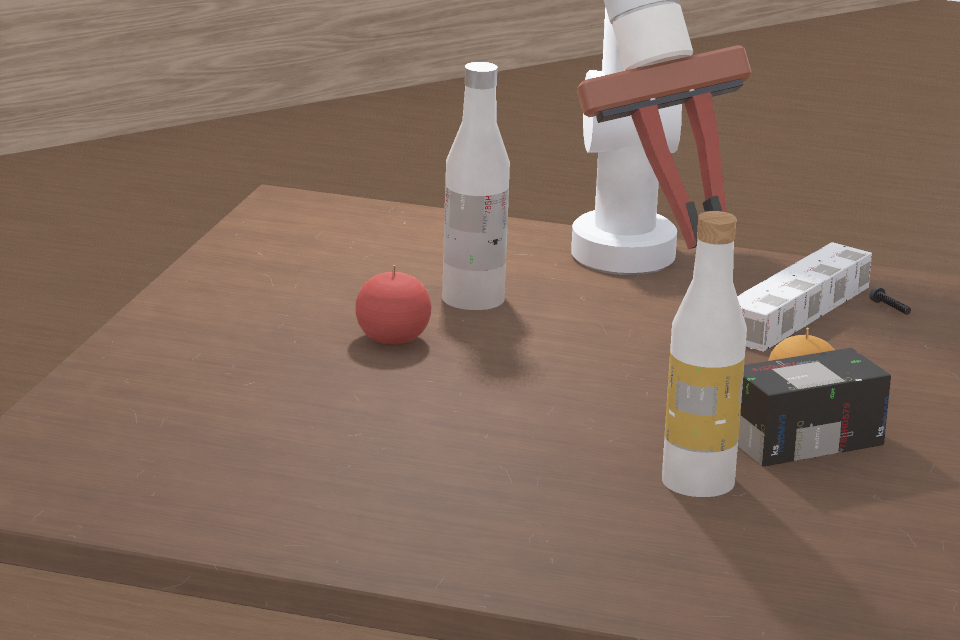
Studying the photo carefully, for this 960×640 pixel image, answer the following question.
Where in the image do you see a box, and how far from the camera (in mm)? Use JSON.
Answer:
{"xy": [803, 293], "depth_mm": 2415}

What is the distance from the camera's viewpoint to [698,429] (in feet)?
6.810

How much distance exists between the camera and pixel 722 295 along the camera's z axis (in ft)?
6.708

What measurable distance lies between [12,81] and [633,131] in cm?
310.8

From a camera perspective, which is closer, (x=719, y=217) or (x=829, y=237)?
(x=719, y=217)

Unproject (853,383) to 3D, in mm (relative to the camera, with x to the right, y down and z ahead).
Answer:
(312, 53, 2161)

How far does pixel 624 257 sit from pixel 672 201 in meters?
0.434

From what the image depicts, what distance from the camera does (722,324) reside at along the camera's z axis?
2046 millimetres

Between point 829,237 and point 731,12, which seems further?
point 731,12

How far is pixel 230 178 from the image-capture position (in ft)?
17.508

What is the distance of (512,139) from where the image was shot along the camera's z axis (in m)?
5.627

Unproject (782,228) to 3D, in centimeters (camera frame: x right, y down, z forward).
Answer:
(60.5, -18.3, 517.2)

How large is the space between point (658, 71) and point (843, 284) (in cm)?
46.4

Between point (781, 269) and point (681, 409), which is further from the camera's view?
point (781, 269)

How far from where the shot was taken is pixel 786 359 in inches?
86.50

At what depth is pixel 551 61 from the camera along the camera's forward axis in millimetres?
6162

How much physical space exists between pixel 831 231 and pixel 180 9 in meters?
1.481

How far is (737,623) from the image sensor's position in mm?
1908
